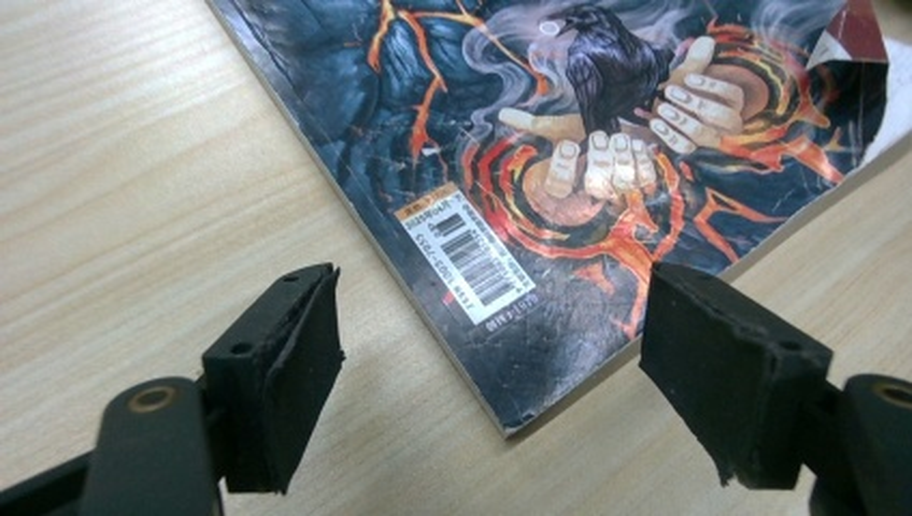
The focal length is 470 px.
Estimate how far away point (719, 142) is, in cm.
15.5
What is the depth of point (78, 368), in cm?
11.7
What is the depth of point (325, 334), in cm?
8.8
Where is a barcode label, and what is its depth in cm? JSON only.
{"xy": [480, 271], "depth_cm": 13.4}
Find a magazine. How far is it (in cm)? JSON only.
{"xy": [556, 145], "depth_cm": 15.3}
